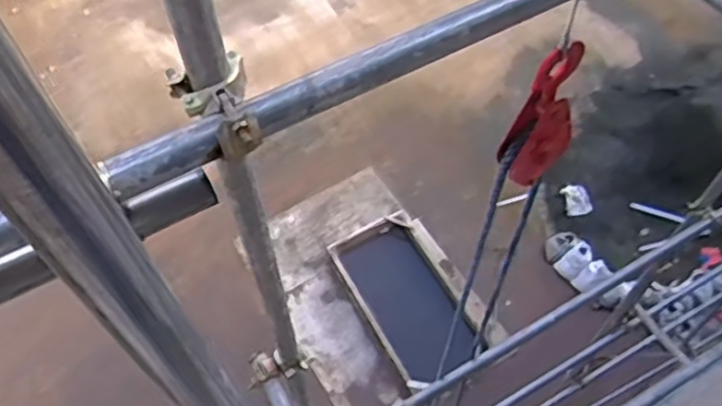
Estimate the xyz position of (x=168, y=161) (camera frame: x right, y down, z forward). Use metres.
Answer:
(-0.203, -0.044, 0.733)

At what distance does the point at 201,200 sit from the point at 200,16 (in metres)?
0.220

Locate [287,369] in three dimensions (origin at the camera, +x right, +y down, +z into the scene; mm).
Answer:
(-171, 386, 1620)

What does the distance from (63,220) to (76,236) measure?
14 mm

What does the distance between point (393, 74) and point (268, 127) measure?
0.159m

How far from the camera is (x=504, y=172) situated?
1.267 metres

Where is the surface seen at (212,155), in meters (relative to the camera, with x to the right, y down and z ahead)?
(-0.165, -0.054, 0.771)

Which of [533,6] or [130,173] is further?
[533,6]

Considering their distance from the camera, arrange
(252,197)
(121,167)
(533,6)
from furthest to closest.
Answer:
(252,197) > (533,6) > (121,167)

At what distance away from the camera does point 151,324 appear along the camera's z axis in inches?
18.01

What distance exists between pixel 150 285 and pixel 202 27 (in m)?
0.356

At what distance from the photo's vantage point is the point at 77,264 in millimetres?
375

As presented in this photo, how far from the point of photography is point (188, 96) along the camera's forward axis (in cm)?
78.2

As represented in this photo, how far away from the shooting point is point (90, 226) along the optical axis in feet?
1.200

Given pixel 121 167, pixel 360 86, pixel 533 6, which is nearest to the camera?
pixel 121 167

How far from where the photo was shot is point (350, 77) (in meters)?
0.790

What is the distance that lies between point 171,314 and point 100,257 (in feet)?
0.295

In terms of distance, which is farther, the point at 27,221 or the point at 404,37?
the point at 404,37

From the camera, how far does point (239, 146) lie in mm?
750

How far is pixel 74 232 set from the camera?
36.1 cm

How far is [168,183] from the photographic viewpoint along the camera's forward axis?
2.522ft

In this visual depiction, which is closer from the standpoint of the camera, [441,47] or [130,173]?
[130,173]
